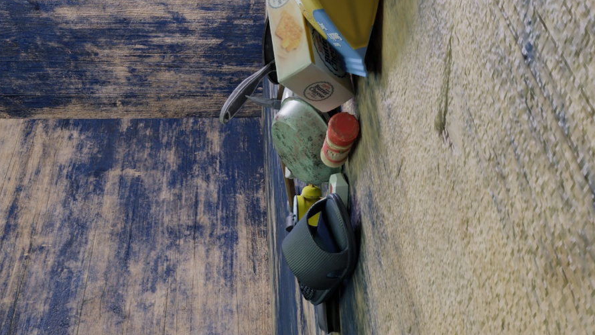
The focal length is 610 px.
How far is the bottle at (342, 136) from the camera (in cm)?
85.7
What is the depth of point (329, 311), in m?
1.037
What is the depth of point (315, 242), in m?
0.869
